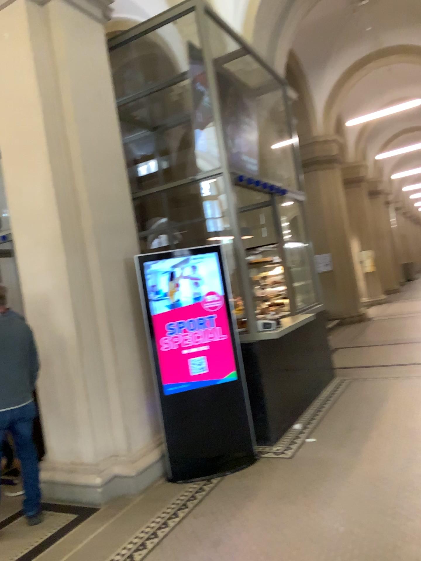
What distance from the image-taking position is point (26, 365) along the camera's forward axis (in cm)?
338

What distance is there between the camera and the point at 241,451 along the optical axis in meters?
3.91

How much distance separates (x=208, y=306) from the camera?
390cm

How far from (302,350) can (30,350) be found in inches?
106

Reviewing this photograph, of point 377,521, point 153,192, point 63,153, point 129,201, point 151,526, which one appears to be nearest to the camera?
point 377,521

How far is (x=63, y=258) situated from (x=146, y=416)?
56.8 inches

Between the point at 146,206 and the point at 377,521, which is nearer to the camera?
the point at 377,521

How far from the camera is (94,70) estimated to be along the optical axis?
12.9ft

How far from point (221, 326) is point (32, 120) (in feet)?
7.33

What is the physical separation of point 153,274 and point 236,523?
1.92m

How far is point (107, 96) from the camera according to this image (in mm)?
4031

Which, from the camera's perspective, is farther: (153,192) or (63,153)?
(153,192)

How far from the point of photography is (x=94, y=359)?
12.0 ft

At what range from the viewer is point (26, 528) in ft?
10.6

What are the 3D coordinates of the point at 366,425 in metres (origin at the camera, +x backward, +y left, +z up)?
(-4.12, -1.38, -1.30)

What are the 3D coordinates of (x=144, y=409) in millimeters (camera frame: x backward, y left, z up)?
(-3803, 546, -1073)

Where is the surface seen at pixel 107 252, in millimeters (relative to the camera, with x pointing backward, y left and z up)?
(-3793, 849, 220)

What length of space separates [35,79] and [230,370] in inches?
111

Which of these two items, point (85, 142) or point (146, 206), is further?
point (146, 206)

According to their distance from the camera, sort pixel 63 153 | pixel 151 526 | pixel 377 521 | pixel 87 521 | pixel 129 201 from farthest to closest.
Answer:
1. pixel 129 201
2. pixel 63 153
3. pixel 87 521
4. pixel 151 526
5. pixel 377 521

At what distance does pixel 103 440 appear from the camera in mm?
3637

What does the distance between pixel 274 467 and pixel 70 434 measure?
5.30ft

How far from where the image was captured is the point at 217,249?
400cm
